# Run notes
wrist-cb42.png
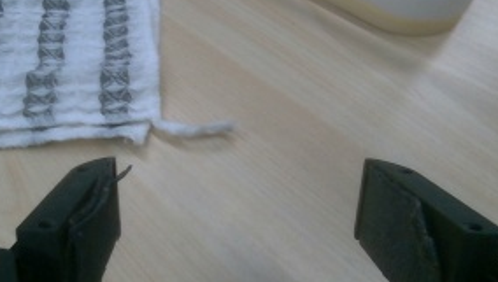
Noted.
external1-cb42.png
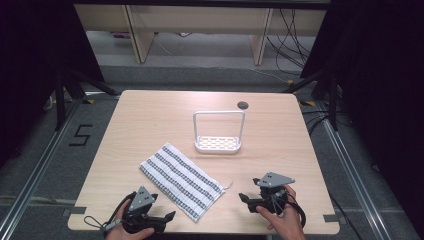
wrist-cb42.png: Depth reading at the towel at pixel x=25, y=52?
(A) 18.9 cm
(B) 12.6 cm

(A)

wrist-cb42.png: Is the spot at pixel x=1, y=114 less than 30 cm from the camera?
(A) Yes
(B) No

(A)

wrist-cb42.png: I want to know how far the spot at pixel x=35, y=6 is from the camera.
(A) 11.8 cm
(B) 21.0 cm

(B)

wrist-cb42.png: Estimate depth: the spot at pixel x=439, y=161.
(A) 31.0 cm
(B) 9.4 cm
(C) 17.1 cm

(C)

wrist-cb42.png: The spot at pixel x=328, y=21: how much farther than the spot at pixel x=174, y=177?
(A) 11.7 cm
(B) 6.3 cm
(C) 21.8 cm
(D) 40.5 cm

(B)

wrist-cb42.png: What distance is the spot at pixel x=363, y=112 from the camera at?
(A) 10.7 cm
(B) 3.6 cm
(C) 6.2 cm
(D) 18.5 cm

(D)

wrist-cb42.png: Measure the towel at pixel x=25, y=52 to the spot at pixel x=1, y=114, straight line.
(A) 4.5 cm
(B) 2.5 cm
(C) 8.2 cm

(A)

